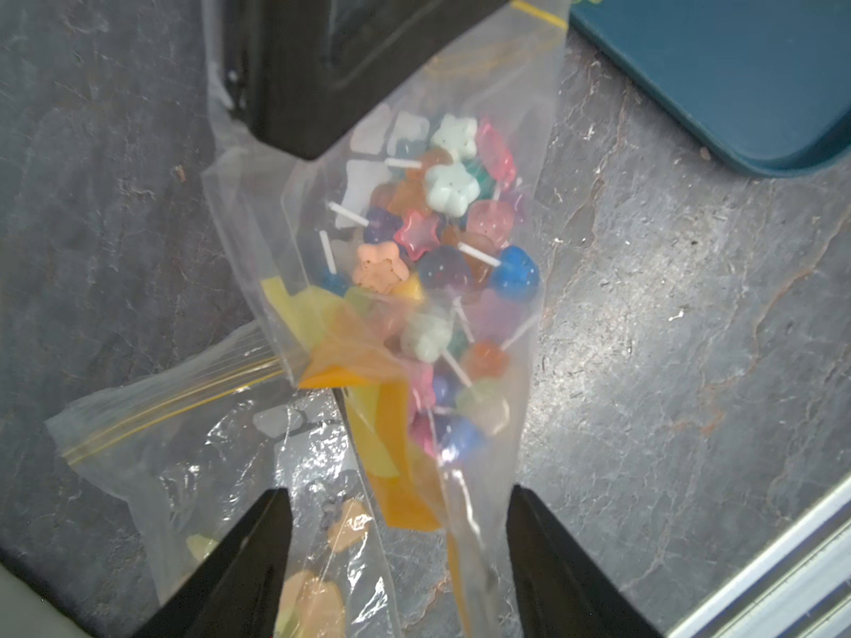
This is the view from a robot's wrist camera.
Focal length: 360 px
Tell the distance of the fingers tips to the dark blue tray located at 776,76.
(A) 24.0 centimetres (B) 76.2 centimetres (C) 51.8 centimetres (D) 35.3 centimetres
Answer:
A
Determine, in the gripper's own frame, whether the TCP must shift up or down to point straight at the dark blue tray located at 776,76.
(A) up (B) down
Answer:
A
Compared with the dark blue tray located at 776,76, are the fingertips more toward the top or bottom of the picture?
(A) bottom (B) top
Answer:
A
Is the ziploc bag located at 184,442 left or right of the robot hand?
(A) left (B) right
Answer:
A
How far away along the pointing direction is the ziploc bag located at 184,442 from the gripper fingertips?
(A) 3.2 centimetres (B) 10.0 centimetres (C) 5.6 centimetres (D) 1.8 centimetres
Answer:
B
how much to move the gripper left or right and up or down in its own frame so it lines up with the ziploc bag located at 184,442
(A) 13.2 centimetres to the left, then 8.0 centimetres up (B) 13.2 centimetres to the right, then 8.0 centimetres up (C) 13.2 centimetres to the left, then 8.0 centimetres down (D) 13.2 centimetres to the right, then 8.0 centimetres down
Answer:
C
